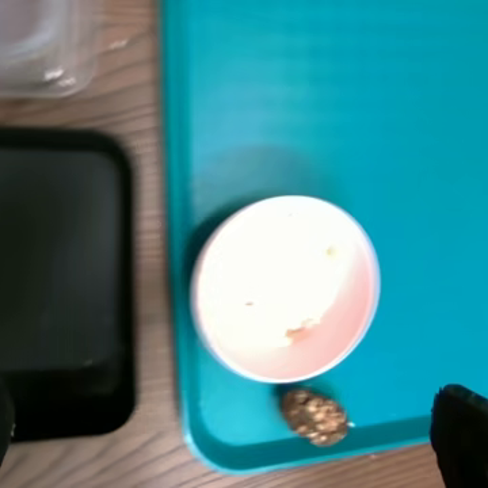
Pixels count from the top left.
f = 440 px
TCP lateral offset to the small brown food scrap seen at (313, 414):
right 7cm
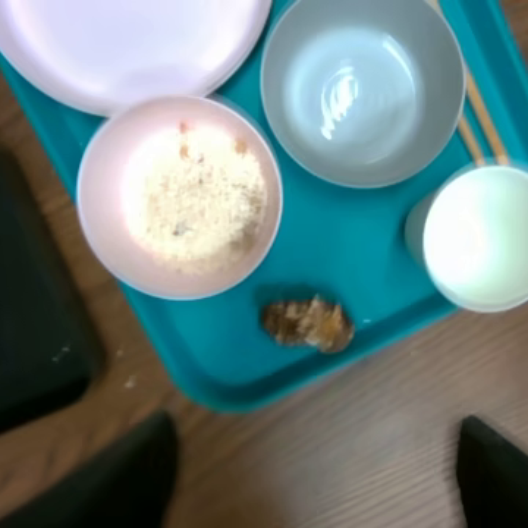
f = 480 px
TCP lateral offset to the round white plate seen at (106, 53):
left 14cm
